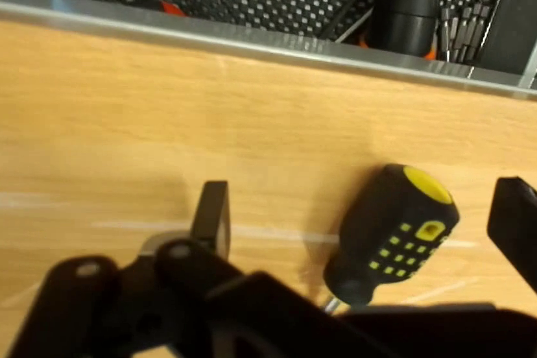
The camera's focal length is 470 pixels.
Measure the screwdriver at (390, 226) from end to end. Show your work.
True size ≈ 6.7 cm
Edges: (331, 293), (434, 178)
Apparent size = √((434 − 331)² + (293 − 178)²) = 154 px
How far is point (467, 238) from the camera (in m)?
0.233
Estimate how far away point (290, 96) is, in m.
0.167
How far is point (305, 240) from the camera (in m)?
0.204
